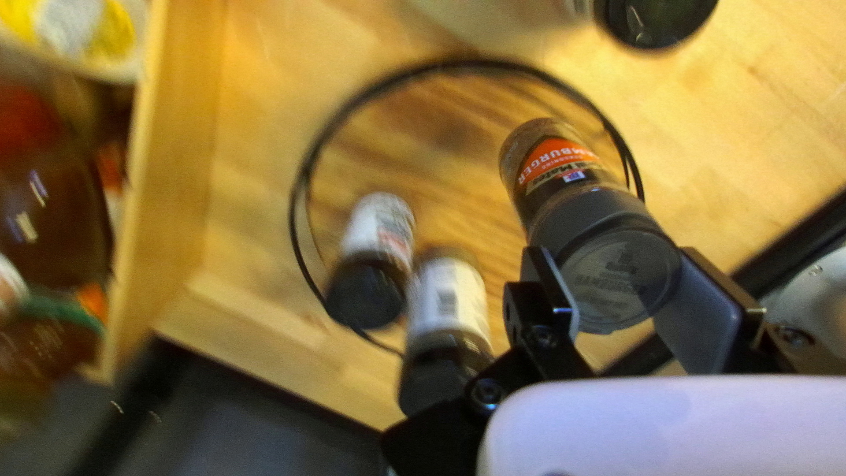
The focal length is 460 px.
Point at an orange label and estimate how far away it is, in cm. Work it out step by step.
Pixel: (559, 158)
Opposite edges: (521, 171), (586, 149)
Apparent span = √((586 - 521)² + (171 - 149)²) = 69 px
True span ≈ 2.9 cm
Depth = focal length · true span / apparent span = 460 · 2.9 / 69 = 19.3 cm
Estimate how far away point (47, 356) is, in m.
0.249
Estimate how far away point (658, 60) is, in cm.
29.3
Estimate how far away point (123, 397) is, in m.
0.549
